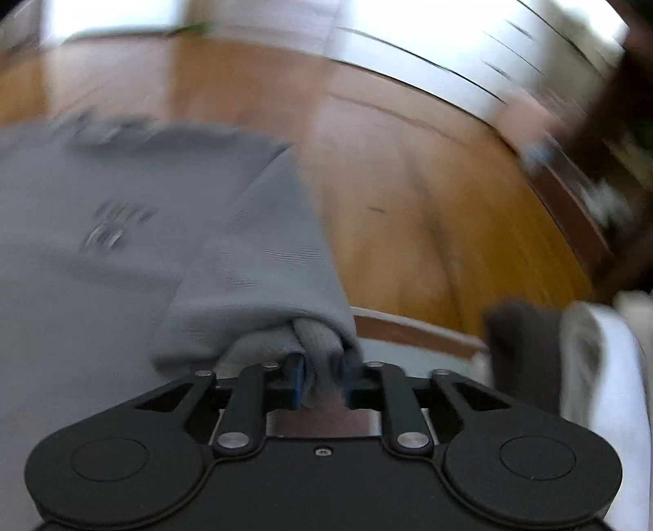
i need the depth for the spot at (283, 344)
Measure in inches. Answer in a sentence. In this image, the depth of the spot at (283, 344) is roughly 4.6 inches.
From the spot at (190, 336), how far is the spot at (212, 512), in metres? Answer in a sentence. The direct distance between the spot at (190, 336) and the spot at (212, 512) works out to 0.098 metres.
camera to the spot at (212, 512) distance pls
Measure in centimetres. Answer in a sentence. The distance between the lens and the spot at (212, 512) is 3.6 centimetres.
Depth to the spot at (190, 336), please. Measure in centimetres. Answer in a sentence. The spot at (190, 336) is at a depth of 12.5 centimetres.
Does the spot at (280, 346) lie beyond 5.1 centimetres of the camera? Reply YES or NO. YES.
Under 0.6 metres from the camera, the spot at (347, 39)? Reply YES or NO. NO.
